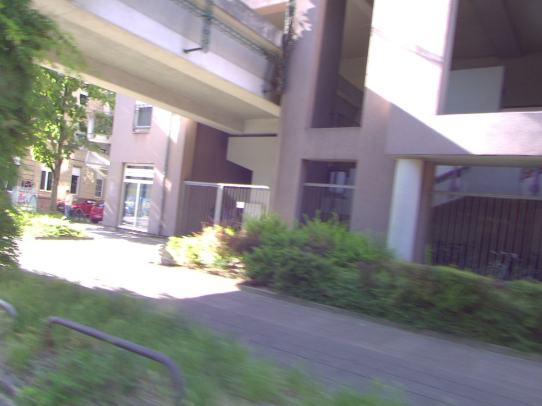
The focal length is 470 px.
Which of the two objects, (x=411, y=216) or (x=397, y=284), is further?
(x=411, y=216)

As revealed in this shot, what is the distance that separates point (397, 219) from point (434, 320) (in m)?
3.93

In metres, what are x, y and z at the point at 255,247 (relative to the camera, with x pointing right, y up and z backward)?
(-0.31, -0.81, -8.86)

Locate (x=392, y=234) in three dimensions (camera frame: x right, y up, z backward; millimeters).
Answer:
(2516, -642, -10421)

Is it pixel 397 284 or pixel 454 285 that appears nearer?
pixel 454 285

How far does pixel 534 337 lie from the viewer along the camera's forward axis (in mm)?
6313

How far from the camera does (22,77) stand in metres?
6.14

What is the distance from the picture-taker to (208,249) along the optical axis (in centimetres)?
938

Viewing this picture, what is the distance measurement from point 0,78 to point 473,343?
690 centimetres

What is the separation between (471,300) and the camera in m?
6.38

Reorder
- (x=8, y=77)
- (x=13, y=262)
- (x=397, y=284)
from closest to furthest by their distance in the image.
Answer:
(x=8, y=77) < (x=13, y=262) < (x=397, y=284)

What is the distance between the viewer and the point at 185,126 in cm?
1736

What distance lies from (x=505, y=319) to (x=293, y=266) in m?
2.96

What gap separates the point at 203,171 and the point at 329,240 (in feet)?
34.3

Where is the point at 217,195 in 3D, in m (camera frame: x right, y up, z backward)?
(-1.89, 0.25, -16.40)

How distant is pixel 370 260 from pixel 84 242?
26.7 ft

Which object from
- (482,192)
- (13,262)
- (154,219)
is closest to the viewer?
(13,262)

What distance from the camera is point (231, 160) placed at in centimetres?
1867

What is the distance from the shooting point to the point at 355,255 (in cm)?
872

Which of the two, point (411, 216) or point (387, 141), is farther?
point (387, 141)

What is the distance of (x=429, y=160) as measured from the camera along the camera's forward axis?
10.6 m

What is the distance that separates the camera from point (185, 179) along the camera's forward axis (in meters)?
17.5

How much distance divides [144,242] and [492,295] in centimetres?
1068
